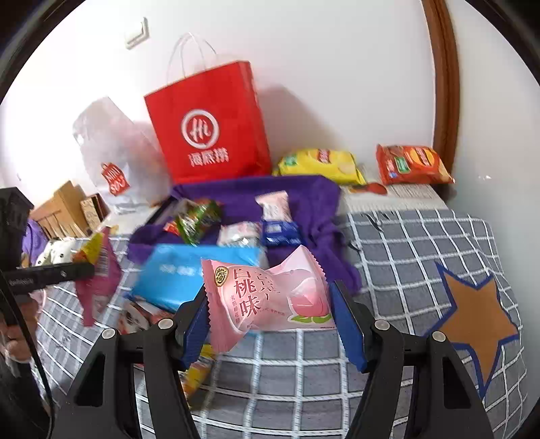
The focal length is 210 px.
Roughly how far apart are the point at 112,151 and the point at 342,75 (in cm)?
56.3

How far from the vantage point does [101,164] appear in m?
0.374

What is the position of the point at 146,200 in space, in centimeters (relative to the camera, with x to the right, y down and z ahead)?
(-33.1, -7.7, 46.3)

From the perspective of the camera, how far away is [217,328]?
9.0 cm

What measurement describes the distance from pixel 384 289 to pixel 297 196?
237 millimetres

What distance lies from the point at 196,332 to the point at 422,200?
0.429m

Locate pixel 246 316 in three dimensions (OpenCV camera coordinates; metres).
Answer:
(-0.013, 0.040, 0.091)

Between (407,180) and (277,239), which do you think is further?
(407,180)

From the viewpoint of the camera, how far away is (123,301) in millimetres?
252

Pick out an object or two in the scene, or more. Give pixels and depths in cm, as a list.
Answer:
- blue flat pack (189,274): 20.5 cm
- pink peach-flavour packet (267,304): 9.4 cm
- orange cracker packet (412,164): 37.1 cm
- yellow chip bag (321,164): 40.8 cm
- grey checked bedspread (405,243): 25.9 cm

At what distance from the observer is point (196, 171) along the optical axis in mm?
433

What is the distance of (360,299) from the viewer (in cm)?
21.0

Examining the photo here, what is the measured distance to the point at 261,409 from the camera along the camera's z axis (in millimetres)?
137

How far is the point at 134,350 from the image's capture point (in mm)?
57

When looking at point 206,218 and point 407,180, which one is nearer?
point 206,218

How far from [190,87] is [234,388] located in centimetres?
46.4

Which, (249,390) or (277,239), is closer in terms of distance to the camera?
(249,390)

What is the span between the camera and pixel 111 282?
0.581 ft
